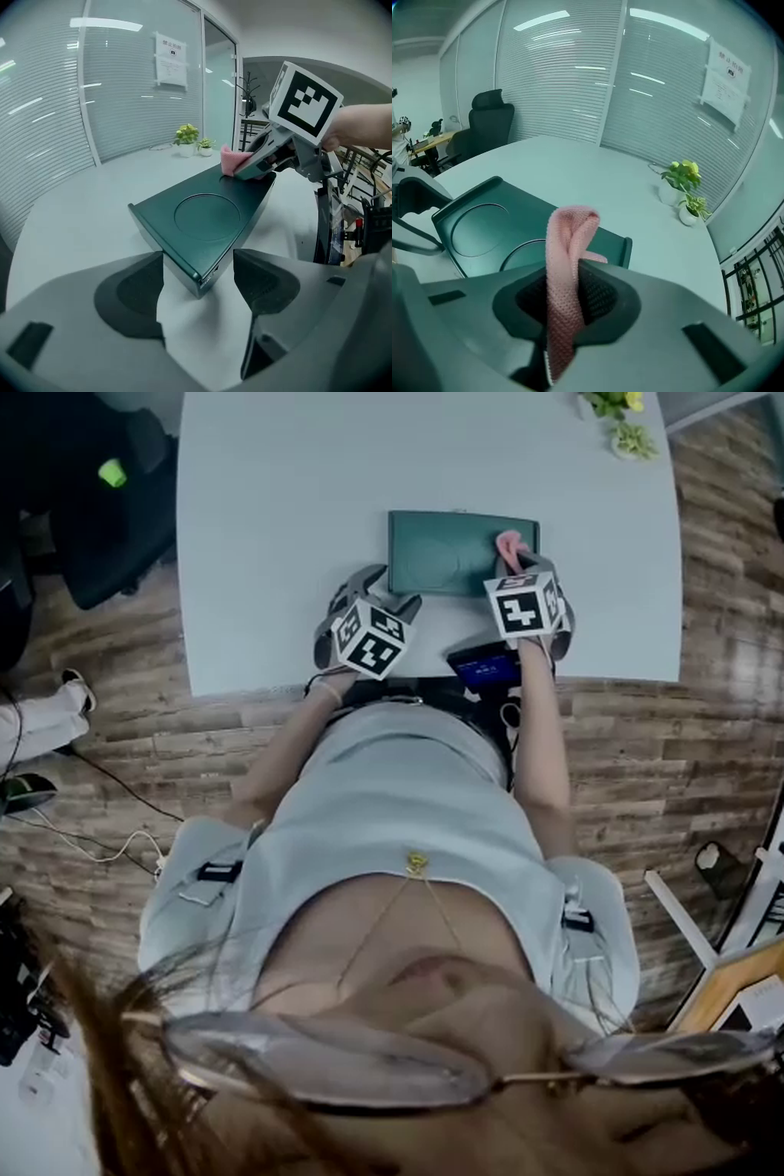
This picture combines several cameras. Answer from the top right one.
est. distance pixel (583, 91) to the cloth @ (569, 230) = 33.2 in.
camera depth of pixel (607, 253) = 4.7 in.
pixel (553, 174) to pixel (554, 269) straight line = 12.7 in.
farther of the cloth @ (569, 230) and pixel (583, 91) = Pixel (583, 91).
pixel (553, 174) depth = 13.9 in.
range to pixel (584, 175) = 15.0 in.
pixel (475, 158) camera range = 14.3 in.
